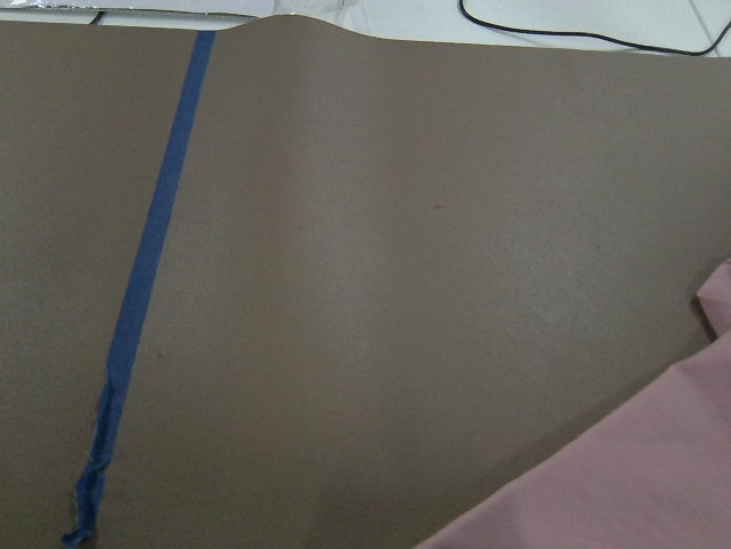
[request] Is the surface at (406, 50) further away from the camera than the surface at (529, 177)?
A: No B: Yes
[reply] B
[request] Is the surface at (191, 170) further away from the camera than the surface at (608, 382)?
A: Yes B: No
[reply] A
[request] I want to know how far the surface at (195, 360) is from the camera.
A: 50.2 cm B: 19.5 cm C: 31.3 cm
[reply] B
[request] Tell me the distance between the camera and the surface at (635, 367).
A: 12.2 cm B: 20.3 cm C: 7.3 cm
[reply] B
